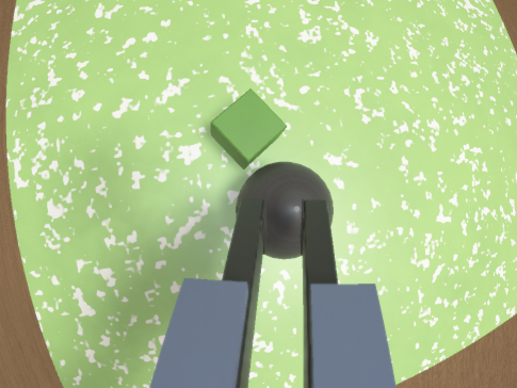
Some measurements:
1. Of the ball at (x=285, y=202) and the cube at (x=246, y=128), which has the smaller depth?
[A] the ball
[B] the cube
A
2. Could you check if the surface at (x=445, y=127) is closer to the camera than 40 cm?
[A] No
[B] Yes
B
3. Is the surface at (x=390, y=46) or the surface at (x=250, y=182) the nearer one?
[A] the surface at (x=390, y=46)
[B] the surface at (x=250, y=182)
B
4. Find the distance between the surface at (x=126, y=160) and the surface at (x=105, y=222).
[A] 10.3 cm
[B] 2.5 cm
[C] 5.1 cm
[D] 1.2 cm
C
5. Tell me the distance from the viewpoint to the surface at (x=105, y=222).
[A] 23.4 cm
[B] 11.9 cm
A
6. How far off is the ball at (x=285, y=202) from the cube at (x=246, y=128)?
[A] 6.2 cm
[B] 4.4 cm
A
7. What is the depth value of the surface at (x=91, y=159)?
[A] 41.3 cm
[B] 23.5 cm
B
